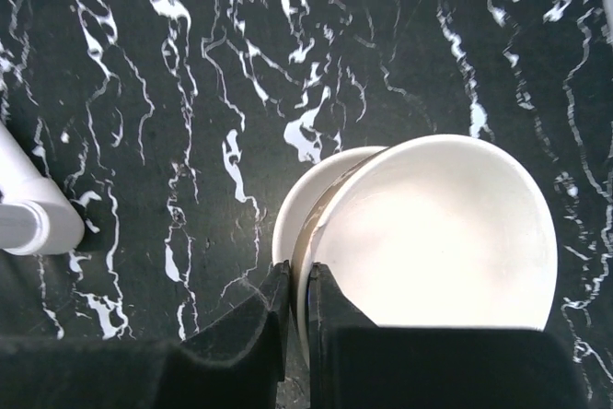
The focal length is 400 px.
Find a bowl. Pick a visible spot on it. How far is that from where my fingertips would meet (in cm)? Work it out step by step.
Where the fingertips would meet: pixel (299, 272), depth ≈ 14.9 cm
Bowl: pixel (427, 229), depth ≈ 17.8 cm
Forward = object depth - fingertip depth = 17.8 - 14.9 = 2.9 cm
Right of the fingertips ≈ 5.5 cm
Down from the fingertips ≈ -1.6 cm
Distance = sqrt(forward^2 + right^2 + down^2) = sqrt(2.9^2 + 5.5^2 + (-1.6)^2) = 6.4 cm
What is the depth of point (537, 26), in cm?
29.0
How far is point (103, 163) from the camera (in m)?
0.286
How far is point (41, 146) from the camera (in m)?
0.287
